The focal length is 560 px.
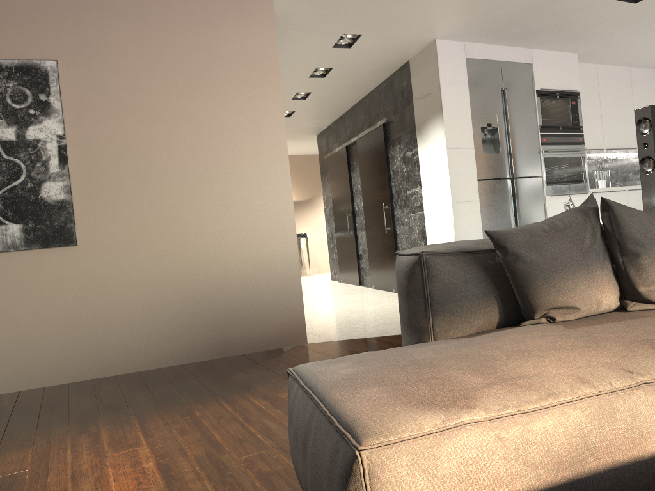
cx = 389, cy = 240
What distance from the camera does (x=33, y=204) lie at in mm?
3459

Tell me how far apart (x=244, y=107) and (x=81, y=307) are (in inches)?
66.6

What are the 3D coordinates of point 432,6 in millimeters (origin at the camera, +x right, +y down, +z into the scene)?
(342, -1860, 4485)

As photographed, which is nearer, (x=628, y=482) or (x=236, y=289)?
(x=628, y=482)

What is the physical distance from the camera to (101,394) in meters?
3.16

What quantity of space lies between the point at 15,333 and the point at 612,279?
3.44 metres

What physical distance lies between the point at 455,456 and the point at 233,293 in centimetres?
309

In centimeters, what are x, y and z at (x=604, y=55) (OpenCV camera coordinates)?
(244, -210, 639)

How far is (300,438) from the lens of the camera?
139 centimetres

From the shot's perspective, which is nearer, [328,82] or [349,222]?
[328,82]

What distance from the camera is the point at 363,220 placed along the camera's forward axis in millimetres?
7776

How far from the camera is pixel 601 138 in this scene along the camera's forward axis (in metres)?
6.73

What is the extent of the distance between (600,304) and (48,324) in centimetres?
329

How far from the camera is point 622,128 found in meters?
6.92

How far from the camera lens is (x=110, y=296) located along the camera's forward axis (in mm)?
3626

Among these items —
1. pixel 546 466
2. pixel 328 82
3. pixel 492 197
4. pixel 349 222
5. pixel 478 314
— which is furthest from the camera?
pixel 349 222

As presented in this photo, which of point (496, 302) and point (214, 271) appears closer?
point (496, 302)

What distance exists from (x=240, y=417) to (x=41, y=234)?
195 cm

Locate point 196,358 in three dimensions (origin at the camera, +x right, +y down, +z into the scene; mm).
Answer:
(-1307, 805, 3800)

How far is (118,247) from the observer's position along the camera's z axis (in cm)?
364

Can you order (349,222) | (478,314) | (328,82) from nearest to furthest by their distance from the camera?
(478,314)
(328,82)
(349,222)

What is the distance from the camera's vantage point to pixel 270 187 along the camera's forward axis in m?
4.00

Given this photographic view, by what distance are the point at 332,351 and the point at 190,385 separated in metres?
0.92
